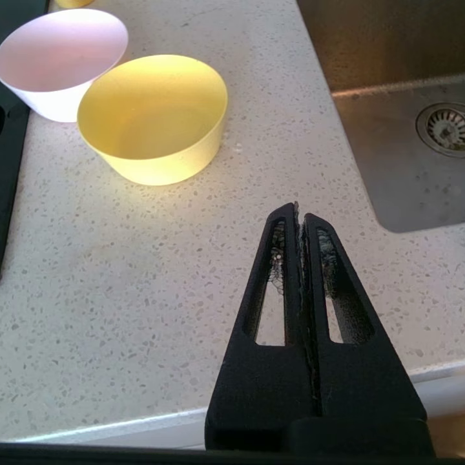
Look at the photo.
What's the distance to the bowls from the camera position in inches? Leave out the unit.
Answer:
15.2
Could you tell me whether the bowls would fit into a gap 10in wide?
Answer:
Yes
